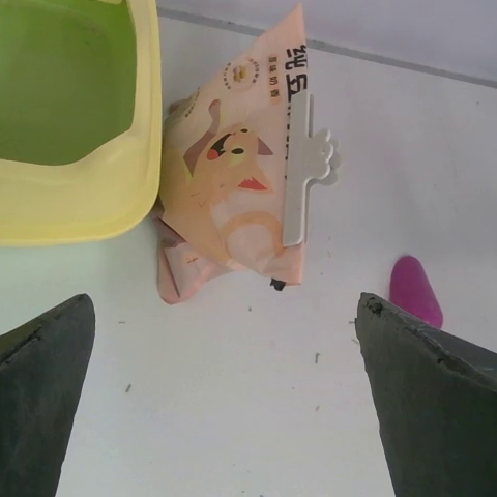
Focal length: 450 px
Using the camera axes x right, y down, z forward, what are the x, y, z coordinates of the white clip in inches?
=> (2.7, -3.0, 14.5)
